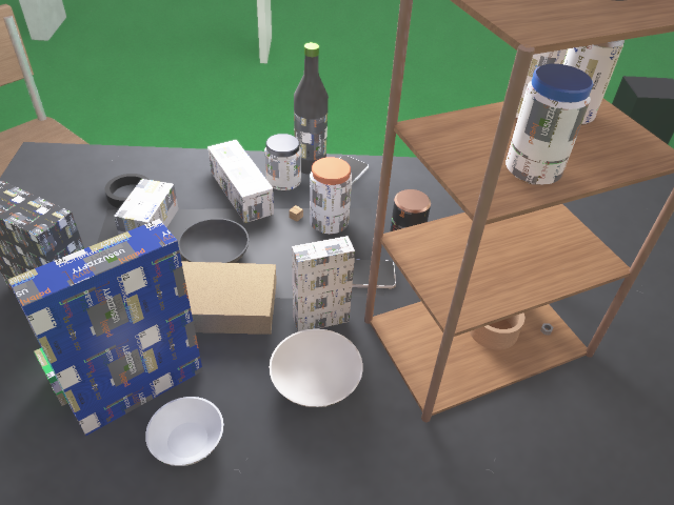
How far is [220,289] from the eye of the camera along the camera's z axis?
3.568 ft

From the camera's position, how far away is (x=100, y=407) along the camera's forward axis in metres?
0.91

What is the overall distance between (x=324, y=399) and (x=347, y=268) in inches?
8.55

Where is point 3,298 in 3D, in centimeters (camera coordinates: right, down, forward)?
(-60.6, 8.3, 112.1)

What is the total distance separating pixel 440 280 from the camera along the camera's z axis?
89.8cm

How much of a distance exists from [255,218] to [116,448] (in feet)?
1.82

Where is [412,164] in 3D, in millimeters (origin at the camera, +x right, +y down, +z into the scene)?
(186, -217, 1478)

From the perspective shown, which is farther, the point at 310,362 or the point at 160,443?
the point at 310,362

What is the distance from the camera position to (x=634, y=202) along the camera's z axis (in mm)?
1408

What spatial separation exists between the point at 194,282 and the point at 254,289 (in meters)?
0.11

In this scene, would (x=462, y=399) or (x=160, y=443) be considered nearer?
(x=160, y=443)

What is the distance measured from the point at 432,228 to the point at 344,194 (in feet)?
0.93

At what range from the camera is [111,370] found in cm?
88.1

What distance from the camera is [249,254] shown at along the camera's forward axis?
1.23 meters

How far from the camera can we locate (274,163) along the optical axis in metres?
1.33

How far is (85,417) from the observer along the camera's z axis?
0.91m

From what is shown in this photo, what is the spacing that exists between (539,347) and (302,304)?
17.14 inches

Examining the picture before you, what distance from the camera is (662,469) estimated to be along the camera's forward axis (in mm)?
920

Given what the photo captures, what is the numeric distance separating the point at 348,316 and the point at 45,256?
509 millimetres

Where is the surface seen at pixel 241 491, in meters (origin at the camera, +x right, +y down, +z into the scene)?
(-0.138, 0.346, 0.876)
